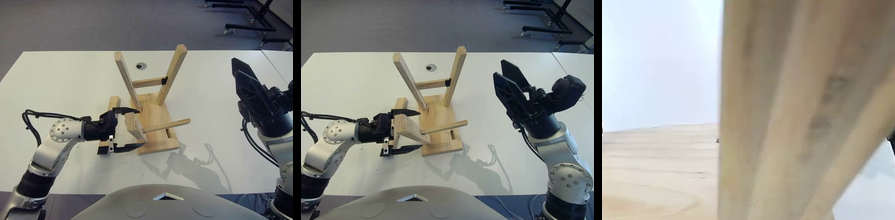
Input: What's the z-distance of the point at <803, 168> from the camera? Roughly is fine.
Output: ~85 mm
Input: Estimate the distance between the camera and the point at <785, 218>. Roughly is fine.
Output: ~106 mm
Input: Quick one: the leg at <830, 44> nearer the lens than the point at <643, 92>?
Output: Yes
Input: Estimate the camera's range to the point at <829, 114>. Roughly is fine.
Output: ~74 mm
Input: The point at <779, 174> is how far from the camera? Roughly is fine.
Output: ~87 mm
